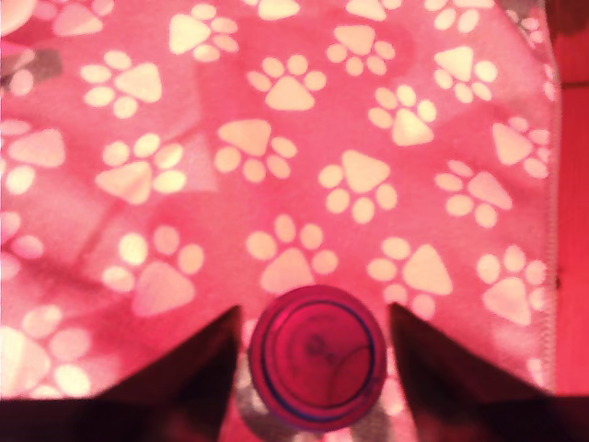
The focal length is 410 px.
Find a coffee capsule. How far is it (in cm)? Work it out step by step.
Location: (317, 356)
Opposite edges: (251, 342), (384, 375)
Apparent span = sqrt((384 - 251)**2 + (375 - 342)**2) = 137 px
Actual span ~ 3.5 cm
Depth = focal length * actual span / apparent span = 410 * 3.5 / 137 = 10.5 cm
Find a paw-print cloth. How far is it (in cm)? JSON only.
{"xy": [305, 138], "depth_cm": 17.5}
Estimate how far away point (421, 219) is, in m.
0.169
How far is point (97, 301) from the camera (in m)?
0.134
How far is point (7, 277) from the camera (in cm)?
13.0
